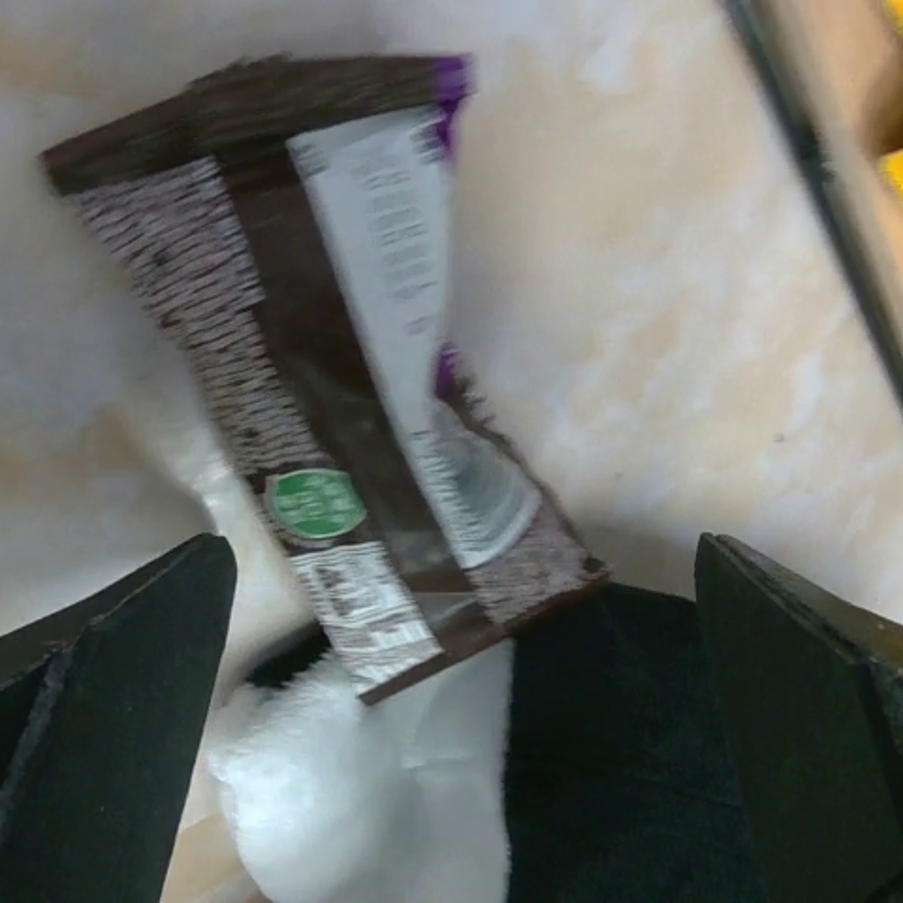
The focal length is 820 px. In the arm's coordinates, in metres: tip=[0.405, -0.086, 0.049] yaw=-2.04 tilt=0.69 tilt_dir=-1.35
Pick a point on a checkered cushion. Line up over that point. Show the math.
Checkered cushion: pixel (311, 826)
Going straight down, the gripper lands at: (462, 556)
Gap right in the picture ≈ -0.029 m
Gap up in the picture ≈ -0.069 m
Picture right, in the arm's axes = (cos(yaw), sin(yaw)) = (cos(-2.04), sin(-2.04)) = (-0.452, -0.892)
Picture up, in the arm's axes = (-sin(yaw), cos(yaw)) = (0.892, -0.452)
Move = gap right × picture right + gap up × picture up = -0.029 × (-0.452, -0.892) + (-0.069) × (0.892, -0.452) = (-0.048, 0.057) m
Goal = tip + move = (0.405, -0.086) + (-0.048, 0.057) = (0.357, -0.029) m
Distance to move = √((-0.048)² + 0.057²) = 0.075 m
Lined up before moving (within 0.02 m)? 0.075 ≥ 0.02, so no
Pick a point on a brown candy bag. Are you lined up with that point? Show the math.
Brown candy bag: pixel (332, 469)
Going straight down, the gripper lands at: (462, 556)
Gap right in the picture ≈ -0.022 m
Gap up in the picture ≈ 0.020 m
Picture right, in the arm's axes = (cos(yaw), sin(yaw)) = (cos(-2.04), sin(-2.04)) = (-0.452, -0.892)
Picture up, in the arm's axes = (-sin(yaw), cos(yaw)) = (0.892, -0.452)
Move = gap right × picture right + gap up × picture up = -0.022 × (-0.452, -0.892) + 0.020 × (0.892, -0.452) = (0.028, 0.011) m
Goal = tip + move = (0.405, -0.086) + (0.028, 0.011) = (0.433, -0.075) m
Distance to move = √(0.028² + 0.011²) = 0.030 m
Lined up (within 0.02 m)? 0.030 ≥ 0.02, so no
